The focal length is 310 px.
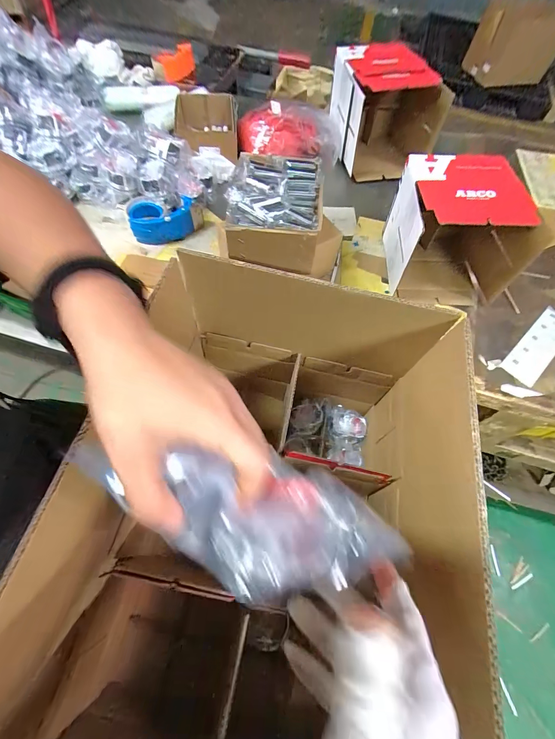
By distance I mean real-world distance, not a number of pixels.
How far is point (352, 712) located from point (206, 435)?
13.7 centimetres

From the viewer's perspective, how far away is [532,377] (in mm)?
563

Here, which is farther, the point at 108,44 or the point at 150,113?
the point at 108,44

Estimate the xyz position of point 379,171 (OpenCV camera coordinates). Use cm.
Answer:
(26.3, -50.9, 79.7)

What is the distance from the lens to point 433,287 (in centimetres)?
66.3

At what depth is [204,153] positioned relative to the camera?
0.772m

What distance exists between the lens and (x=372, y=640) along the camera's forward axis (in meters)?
0.136

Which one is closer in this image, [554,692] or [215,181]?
[215,181]

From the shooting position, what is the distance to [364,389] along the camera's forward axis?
1.907 ft

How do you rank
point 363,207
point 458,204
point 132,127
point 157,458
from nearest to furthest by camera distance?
point 157,458, point 458,204, point 132,127, point 363,207

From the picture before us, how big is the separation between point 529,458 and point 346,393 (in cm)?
49.7

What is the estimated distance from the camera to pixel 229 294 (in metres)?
0.450

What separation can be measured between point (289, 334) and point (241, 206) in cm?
21.0

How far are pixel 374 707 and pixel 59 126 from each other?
1023 millimetres

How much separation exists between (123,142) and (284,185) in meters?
0.452

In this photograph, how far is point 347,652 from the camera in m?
0.137

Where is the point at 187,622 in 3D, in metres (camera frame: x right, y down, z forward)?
(-0.153, 0.431, 0.528)

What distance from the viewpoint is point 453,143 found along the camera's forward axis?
899mm

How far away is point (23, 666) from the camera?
0.277 meters

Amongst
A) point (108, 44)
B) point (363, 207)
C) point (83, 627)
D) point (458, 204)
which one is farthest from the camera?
point (108, 44)

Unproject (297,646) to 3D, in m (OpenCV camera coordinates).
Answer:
(0.014, 0.189, 0.211)

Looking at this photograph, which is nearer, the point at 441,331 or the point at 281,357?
the point at 441,331

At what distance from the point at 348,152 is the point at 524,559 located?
1434 mm
